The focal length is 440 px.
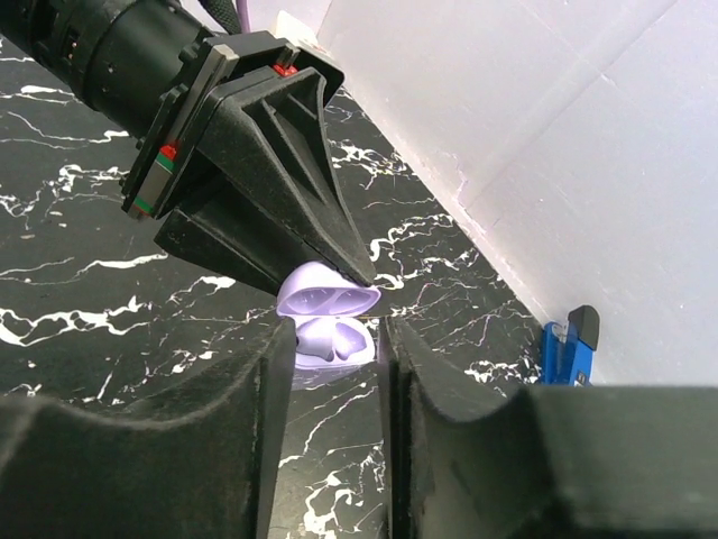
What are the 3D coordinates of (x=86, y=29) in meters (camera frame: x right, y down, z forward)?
(-0.104, -0.093, 0.166)

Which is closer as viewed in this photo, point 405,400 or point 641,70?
point 405,400

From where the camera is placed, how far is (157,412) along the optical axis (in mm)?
66

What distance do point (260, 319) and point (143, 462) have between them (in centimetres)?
30.9

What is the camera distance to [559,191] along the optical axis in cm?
53.7

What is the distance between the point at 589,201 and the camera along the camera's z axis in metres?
0.52

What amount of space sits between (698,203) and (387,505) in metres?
0.42

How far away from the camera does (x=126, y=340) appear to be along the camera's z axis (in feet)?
0.96

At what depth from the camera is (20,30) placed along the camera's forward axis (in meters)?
0.17

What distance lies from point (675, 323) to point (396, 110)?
46.2cm

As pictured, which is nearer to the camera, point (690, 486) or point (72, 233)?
point (690, 486)

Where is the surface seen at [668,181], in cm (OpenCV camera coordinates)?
(32.3, -9.7, 45.8)

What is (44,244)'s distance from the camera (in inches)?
11.94

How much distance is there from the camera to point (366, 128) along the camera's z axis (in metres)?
0.65

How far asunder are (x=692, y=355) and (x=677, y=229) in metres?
0.14

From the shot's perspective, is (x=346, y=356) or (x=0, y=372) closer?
(x=346, y=356)

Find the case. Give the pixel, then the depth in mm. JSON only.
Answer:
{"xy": [328, 321], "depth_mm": 164}

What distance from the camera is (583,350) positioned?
1.570 feet
